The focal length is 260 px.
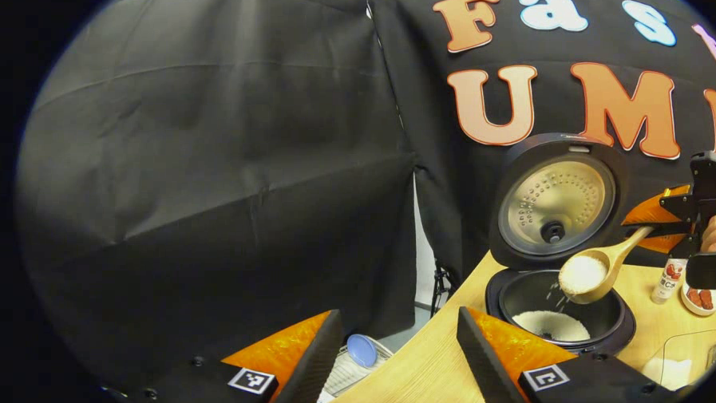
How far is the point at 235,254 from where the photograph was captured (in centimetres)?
53.6

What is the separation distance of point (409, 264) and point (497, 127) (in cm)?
82.5

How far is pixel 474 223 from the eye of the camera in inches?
38.59

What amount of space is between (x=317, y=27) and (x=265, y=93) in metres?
0.411

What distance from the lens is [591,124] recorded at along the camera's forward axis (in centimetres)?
46.8

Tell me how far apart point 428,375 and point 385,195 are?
71.8 centimetres

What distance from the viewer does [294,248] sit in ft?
2.220

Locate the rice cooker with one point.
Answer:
(560, 296)

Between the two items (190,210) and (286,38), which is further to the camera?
(286,38)

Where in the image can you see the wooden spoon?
[591, 271]

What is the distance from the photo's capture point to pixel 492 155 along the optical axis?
2.611 ft

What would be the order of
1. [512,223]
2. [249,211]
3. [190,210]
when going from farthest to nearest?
1. [249,211]
2. [190,210]
3. [512,223]

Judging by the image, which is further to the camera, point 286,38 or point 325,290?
point 325,290

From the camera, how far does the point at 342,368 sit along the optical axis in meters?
1.005

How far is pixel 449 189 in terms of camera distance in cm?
103.8

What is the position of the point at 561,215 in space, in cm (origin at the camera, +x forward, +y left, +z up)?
(31.8, -32.8, -2.7)

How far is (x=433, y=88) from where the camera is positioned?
92.0 centimetres

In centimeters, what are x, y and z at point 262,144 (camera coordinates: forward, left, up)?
(57.2, 23.4, 15.4)

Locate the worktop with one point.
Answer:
(427, 392)

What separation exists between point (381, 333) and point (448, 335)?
950mm
